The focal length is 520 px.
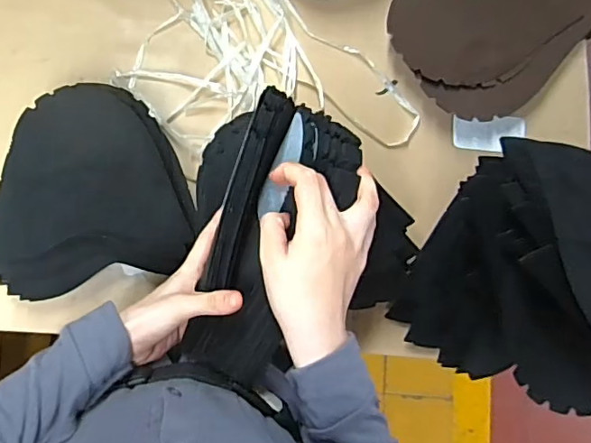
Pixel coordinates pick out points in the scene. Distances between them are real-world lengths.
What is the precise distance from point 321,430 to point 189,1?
56.9 cm

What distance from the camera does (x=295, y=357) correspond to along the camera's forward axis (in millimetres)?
402

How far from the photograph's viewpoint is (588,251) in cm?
50.4

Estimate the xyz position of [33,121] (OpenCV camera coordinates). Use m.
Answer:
(-0.312, -0.119, 0.569)

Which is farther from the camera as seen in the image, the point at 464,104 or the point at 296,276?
the point at 464,104

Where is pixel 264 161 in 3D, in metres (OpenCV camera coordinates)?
(-0.028, -0.051, 0.428)

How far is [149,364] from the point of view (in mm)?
446

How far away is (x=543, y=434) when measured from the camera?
157.1cm

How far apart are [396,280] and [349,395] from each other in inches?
11.06

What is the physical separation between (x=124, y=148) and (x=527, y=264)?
0.44 m

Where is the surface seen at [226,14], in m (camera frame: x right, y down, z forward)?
(-0.099, -0.293, 0.698)

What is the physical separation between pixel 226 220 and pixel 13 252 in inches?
13.05

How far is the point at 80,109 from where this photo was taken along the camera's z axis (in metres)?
0.58

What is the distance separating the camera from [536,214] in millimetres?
516

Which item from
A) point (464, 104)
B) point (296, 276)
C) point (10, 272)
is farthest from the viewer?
point (464, 104)

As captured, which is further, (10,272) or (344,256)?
(10,272)

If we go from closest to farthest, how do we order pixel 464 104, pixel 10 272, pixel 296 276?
1. pixel 296 276
2. pixel 10 272
3. pixel 464 104

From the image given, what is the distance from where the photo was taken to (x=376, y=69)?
2.449 ft

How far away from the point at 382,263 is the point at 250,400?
26.8cm

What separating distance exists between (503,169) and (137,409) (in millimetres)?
402

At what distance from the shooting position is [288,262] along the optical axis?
0.39m

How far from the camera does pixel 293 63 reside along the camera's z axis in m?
0.72

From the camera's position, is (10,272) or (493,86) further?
(493,86)
